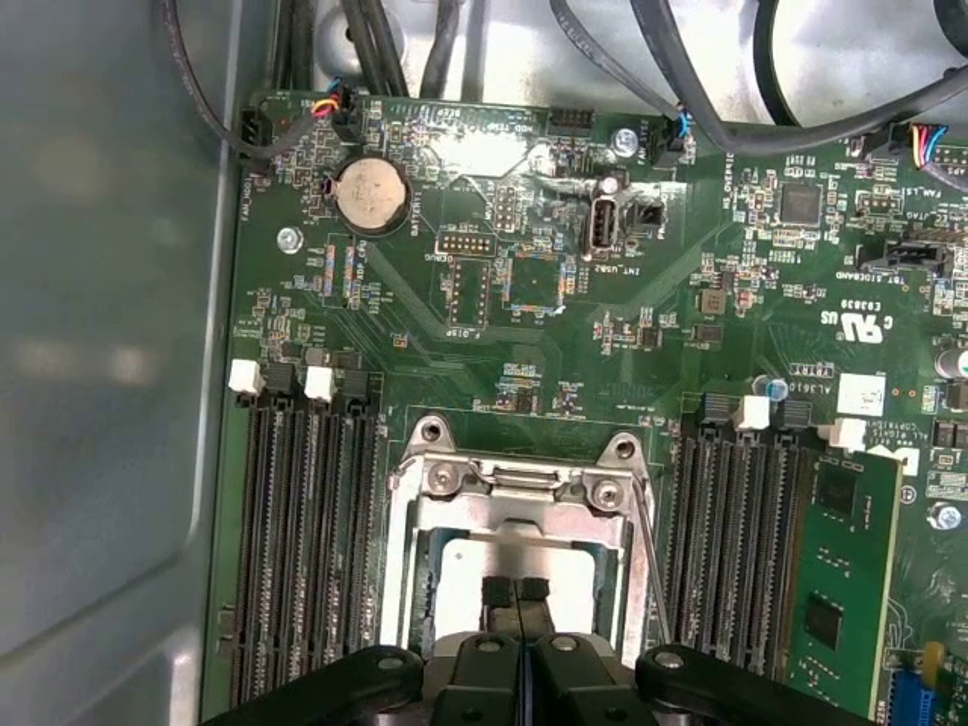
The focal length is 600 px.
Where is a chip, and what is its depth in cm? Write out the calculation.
Location: (802, 200)
Edge pixels: (799, 225), (802, 183)
Size in the image = √((802 − 799)² + (225 − 183)²) = 42 px
Real size ≈ 1.2 cm
Distance from the camera = focal length × real size ÷ size in the image = 600 × 1.2 ÷ 42 = 17.1 cm
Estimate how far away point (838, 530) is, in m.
0.152
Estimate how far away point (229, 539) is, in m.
0.176
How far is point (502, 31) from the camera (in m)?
0.186
